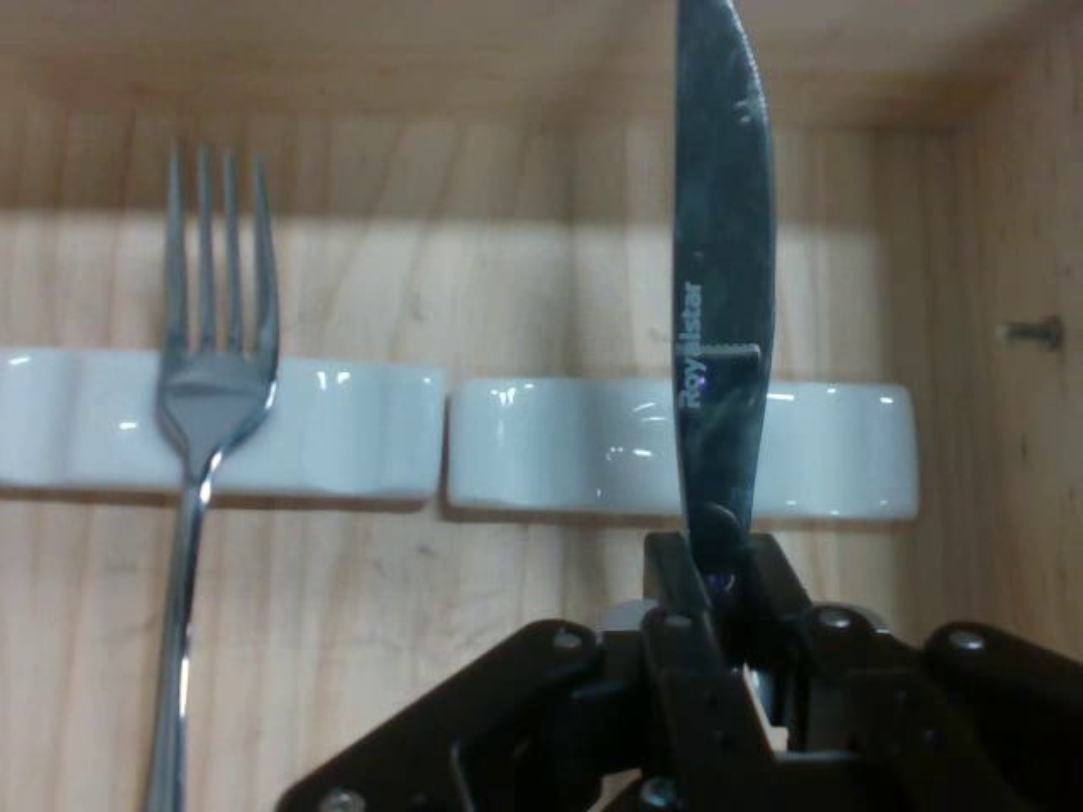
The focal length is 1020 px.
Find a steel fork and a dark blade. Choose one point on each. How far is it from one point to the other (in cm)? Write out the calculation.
Steel fork: pixel (215, 393), depth ≈ 24.0 cm
Dark blade: pixel (723, 219), depth ≈ 16.9 cm
Offset across the image ≈ 11.0 cm
Depth offset = 24.0 - 16.9 = 7.1 cm
Distance = √(offset across the image² + depth offset²) = √(11.0² + 7.1²) = 13.1 cm
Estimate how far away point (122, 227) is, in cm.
25.9
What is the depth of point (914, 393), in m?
0.256
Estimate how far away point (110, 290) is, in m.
0.256
